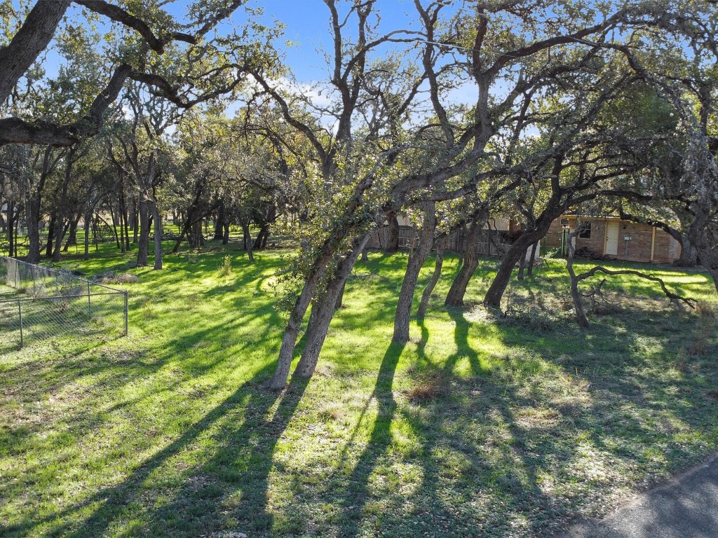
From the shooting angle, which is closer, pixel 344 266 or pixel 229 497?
pixel 229 497

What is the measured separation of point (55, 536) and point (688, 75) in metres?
12.6

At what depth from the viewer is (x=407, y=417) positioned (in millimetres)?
8646

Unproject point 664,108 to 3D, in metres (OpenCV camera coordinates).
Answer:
(6.34, -3.36, 12.44)

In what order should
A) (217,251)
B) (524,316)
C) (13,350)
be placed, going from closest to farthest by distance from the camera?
(13,350) < (524,316) < (217,251)

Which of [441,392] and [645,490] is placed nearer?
[645,490]

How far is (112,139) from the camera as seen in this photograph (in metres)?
26.0

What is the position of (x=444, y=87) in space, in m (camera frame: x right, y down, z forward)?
(1.99, -4.29, 13.72)

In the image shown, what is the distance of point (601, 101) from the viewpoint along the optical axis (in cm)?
1244

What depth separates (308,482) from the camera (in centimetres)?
631

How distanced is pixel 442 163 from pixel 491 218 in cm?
1056

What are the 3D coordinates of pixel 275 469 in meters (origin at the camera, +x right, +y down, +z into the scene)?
(-0.96, 2.32, 6.59)

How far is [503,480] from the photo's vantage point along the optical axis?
21.3 ft

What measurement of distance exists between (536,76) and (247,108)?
6.51 m

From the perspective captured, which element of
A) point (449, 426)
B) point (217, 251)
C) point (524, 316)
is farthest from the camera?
point (217, 251)

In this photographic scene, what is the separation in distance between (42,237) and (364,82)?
139 feet

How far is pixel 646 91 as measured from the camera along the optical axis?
41.8 ft

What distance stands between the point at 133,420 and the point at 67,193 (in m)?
29.9

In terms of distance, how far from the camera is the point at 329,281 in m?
9.53

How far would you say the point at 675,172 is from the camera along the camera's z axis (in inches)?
507

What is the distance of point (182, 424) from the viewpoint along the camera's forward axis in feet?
26.3

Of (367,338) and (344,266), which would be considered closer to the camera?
(344,266)

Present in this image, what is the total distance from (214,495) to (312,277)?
4012mm
